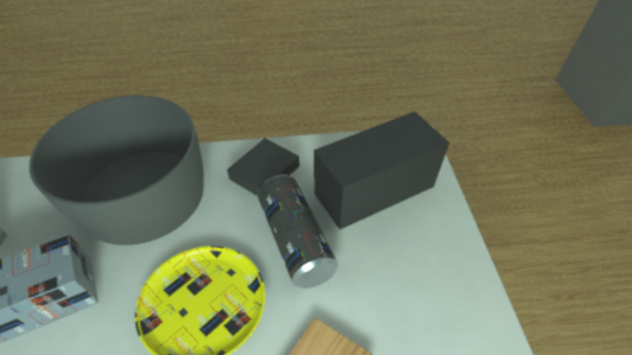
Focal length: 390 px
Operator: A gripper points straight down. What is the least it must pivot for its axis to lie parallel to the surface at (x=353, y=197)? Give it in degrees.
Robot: around 0°
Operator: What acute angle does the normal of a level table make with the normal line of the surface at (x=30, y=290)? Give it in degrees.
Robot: around 1°
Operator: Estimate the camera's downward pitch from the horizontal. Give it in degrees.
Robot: around 47°
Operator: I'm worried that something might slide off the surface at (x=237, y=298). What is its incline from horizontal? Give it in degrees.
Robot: around 0°
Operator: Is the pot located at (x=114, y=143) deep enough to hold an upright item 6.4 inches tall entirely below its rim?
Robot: no
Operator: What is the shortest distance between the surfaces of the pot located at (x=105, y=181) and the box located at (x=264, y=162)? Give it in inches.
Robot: around 1.2 inches
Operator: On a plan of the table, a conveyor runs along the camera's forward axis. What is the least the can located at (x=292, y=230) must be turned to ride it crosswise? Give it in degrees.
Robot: around 68°
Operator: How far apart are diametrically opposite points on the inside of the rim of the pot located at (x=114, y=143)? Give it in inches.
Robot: around 7.0 inches
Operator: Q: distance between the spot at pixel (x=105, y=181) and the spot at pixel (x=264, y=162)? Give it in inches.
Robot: around 8.7 inches
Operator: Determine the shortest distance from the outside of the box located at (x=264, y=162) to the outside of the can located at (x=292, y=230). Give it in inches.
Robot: around 0.4 inches
